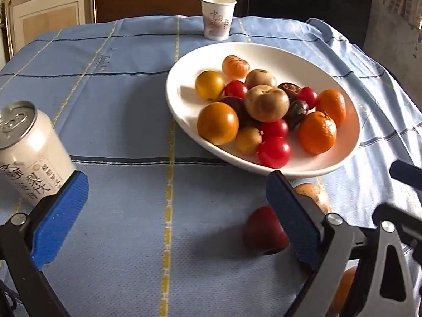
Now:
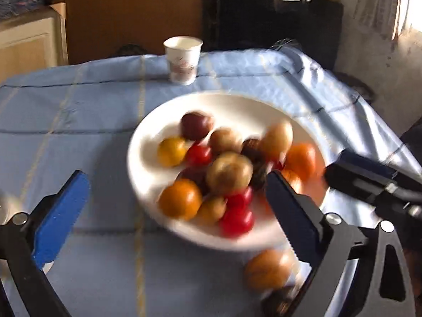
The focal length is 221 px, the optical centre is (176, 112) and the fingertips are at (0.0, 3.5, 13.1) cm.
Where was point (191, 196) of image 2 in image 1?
[230, 117]
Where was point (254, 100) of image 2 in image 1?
[288, 53]
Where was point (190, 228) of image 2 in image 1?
[227, 153]
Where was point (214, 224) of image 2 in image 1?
[251, 153]
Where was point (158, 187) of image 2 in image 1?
[193, 117]
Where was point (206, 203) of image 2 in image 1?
[243, 132]
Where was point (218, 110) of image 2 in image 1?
[253, 60]
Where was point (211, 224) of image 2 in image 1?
[247, 153]
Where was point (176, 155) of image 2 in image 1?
[214, 87]
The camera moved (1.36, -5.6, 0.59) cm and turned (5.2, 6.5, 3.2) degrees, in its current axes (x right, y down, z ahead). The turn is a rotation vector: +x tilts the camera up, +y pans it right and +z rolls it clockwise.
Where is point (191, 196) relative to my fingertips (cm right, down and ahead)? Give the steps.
Match in image 1: (230, 117)
Lens distortion: too large to triangulate
Estimated depth ~ 18.5 cm
Right of the camera ~ 1.3 cm
Down from the camera ~ 7.4 cm
From the fingertips = (right, down, depth) - fingertips = (1.3, 7.4, 18.5) - (0.0, 3.5, 13.1) = (1.3, 3.9, 5.4) cm
Between the fingers? no
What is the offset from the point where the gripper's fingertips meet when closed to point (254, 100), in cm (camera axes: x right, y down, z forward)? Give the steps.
Match in image 1: (288, 53)
Lens distortion: too large to triangulate
Estimated depth ~ 34.6 cm
Right of the camera ~ 12.7 cm
Down from the camera ~ -1.9 cm
From the fingertips = (right, down, depth) - fingertips = (12.7, -1.9, 34.6) - (0.0, 3.5, 13.1) = (12.7, -5.4, 21.5) cm
Between the fingers? no
